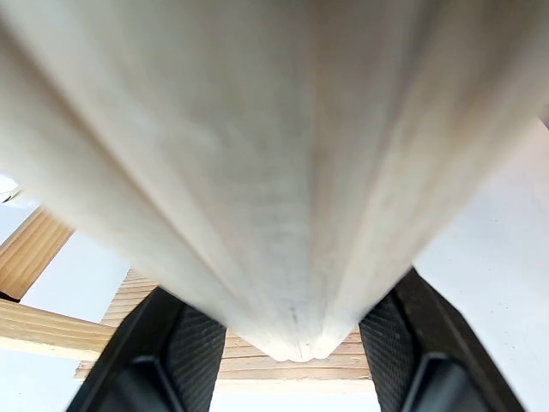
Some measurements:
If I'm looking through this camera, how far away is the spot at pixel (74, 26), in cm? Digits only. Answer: 3.3
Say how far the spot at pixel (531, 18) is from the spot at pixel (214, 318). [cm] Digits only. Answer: 8.6
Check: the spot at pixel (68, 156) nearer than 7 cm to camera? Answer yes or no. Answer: Yes
